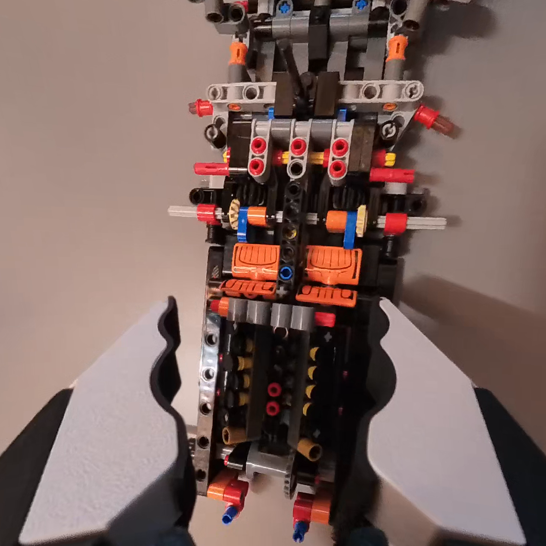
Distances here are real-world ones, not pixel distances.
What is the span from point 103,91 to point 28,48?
53mm

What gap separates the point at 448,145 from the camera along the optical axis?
0.577 ft

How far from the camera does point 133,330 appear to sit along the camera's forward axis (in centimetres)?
10.9

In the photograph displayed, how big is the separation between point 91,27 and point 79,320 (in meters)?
0.15

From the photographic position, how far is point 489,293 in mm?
165

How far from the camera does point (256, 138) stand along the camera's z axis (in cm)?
15.8

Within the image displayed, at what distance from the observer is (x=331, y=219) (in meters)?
0.15

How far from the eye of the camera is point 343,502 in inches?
5.86

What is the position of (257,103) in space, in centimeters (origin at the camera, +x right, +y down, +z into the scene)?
(-0.6, -6.6, 16.6)

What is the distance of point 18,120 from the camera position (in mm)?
228

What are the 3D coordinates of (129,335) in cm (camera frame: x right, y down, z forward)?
(-4.2, 1.9, 10.7)

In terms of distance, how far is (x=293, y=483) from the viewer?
15.0cm

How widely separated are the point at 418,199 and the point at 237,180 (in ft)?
0.25

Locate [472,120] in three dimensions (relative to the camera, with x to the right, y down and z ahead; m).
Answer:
(0.087, -0.064, 0.175)

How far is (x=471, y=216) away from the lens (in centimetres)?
17.1
